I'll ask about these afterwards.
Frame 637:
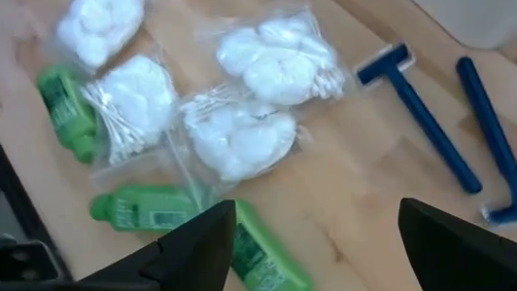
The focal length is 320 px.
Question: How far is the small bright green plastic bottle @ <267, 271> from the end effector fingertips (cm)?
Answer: That's about 11.0 centimetres.

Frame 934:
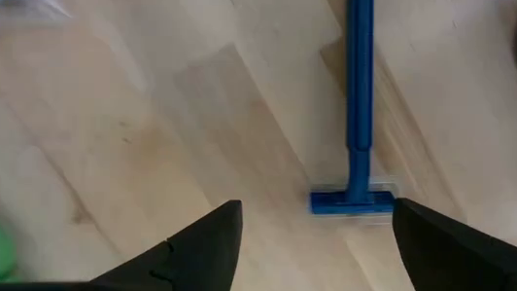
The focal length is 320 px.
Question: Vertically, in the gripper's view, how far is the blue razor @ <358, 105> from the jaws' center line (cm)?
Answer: 3.2 centimetres up in the wrist view.

